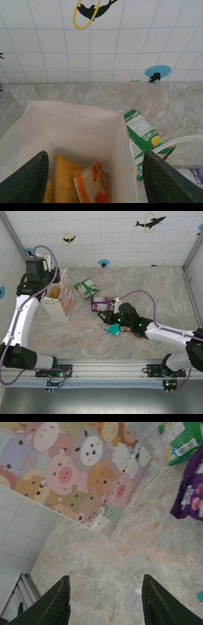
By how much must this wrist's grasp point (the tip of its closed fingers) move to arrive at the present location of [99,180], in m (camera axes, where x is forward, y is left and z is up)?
(0.222, 0.000, -0.118)

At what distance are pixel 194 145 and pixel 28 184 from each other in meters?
0.49

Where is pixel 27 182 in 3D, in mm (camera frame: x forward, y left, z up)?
(65, 30, -33)

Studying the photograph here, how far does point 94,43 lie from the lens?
46.6 cm

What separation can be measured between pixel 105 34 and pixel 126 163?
35.8 centimetres

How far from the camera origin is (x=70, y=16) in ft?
1.30

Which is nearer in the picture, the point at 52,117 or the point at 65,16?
the point at 52,117

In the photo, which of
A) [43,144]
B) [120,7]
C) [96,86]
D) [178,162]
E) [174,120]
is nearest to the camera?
[43,144]

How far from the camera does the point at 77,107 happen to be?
200 mm

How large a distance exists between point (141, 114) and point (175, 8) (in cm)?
28.8

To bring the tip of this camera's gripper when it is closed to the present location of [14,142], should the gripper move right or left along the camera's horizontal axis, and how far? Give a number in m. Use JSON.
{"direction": "left", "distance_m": 0.106}

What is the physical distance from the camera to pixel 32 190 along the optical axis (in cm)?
7.2

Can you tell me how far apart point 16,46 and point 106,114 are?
0.39 meters

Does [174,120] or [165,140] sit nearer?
[165,140]

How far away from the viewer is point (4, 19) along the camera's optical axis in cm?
38.9

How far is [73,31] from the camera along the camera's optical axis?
432mm

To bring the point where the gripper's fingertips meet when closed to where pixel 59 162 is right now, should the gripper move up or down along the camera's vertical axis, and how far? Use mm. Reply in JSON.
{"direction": "down", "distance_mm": 74}

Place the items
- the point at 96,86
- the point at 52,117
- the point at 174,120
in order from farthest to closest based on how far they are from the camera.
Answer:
the point at 96,86 → the point at 174,120 → the point at 52,117

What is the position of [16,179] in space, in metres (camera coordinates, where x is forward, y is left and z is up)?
(0.061, 0.033, -0.030)

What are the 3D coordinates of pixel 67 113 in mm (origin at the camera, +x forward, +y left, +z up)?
(201, 42, -14)

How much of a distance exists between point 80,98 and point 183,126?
31.9cm

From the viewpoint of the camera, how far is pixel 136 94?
55.2 centimetres

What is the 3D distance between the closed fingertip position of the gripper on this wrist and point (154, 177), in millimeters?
33

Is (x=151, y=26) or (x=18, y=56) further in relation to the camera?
(x=18, y=56)

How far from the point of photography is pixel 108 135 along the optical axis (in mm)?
242

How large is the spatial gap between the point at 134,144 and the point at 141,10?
12.87 inches

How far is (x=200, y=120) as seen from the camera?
50.8 centimetres
